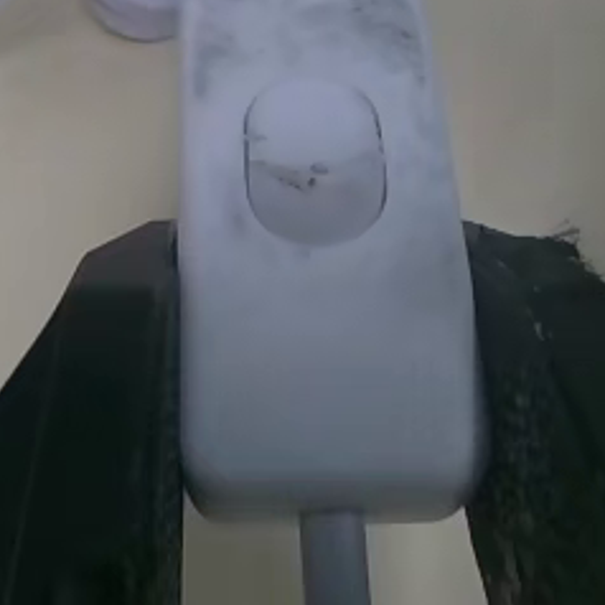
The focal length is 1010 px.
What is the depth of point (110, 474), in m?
0.062
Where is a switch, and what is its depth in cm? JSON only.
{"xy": [316, 224], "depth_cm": 7.9}
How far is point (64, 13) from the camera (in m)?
0.227
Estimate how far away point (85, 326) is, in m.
0.072
